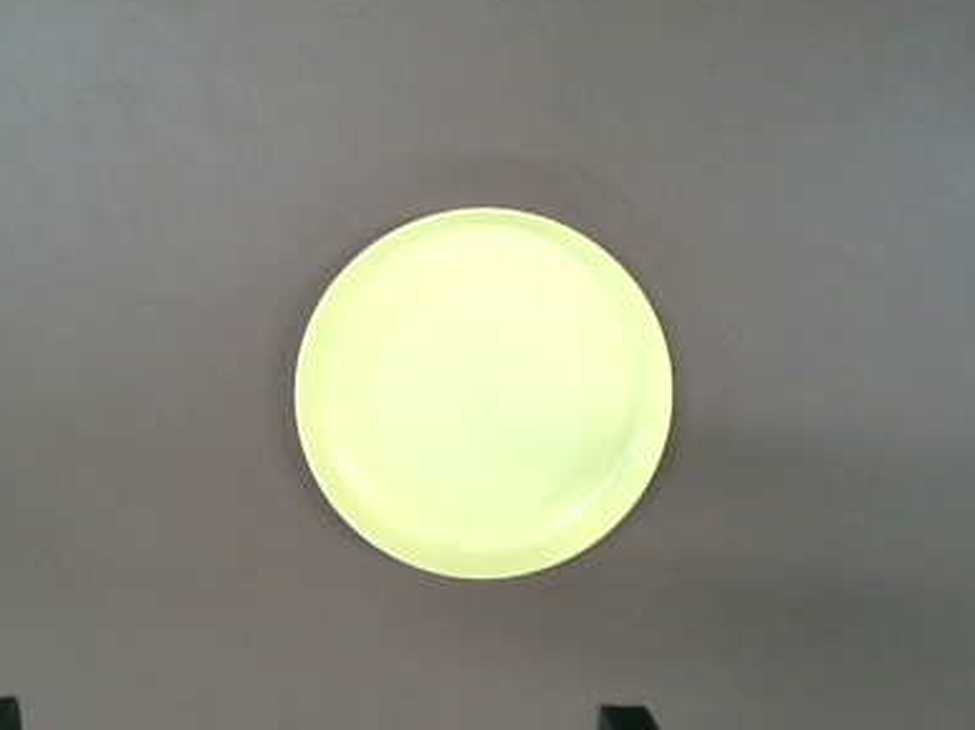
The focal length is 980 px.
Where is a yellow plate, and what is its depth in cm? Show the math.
Location: (483, 372)
Edges: (296, 392), (670, 392)
Apparent span = 670 - 296 = 374 px
Physical span ≈ 18.5 cm
Depth = focal length * physical span / apparent span = 980 * 18.5 / 374 = 48.5 cm
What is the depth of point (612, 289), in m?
0.480
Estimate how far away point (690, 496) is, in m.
0.499
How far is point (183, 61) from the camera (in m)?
0.488
